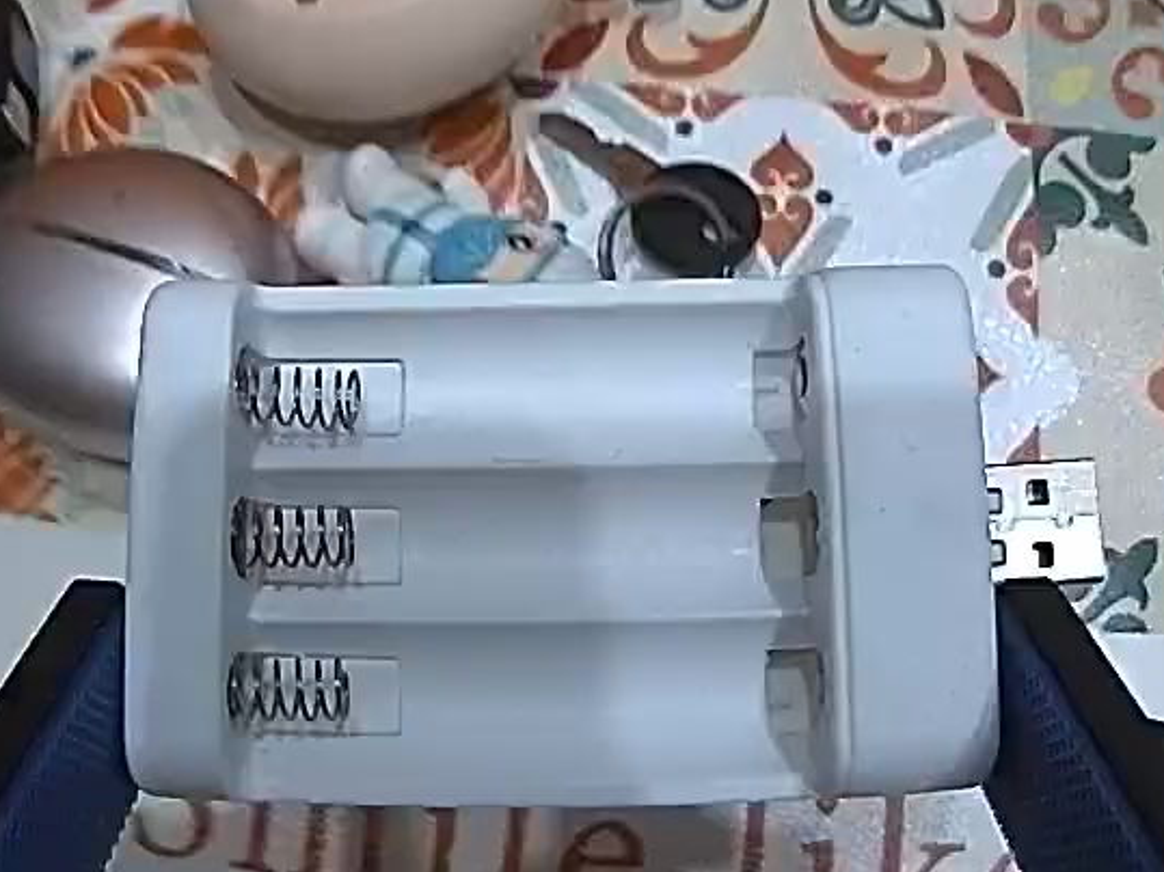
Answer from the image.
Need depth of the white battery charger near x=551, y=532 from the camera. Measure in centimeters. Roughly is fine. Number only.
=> 11
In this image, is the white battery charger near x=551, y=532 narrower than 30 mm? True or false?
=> false
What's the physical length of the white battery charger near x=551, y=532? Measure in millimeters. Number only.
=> 72
